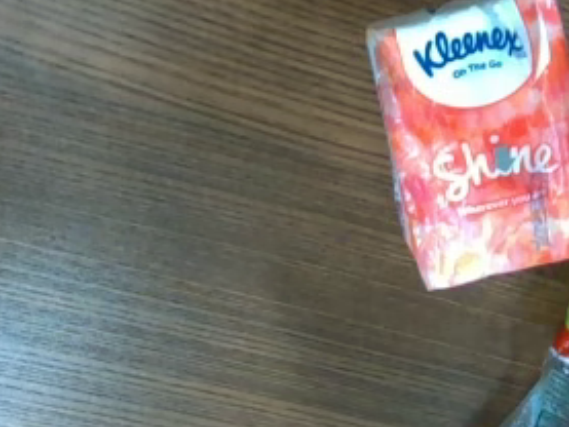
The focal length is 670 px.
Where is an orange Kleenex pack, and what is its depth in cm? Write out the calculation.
Location: (494, 173)
Edge pixels: (454, 2), (516, 270)
Size in pixels = sqrt((516 - 454)^2 + (270 - 2)^2) = 275 px
Physical size ≈ 7.5 cm
Depth = focal length * physical size / size in pixels = 670 * 7.5 / 275 = 18.3 cm
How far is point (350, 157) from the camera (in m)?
0.210
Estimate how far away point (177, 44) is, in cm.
20.1
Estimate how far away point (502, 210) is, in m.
0.181
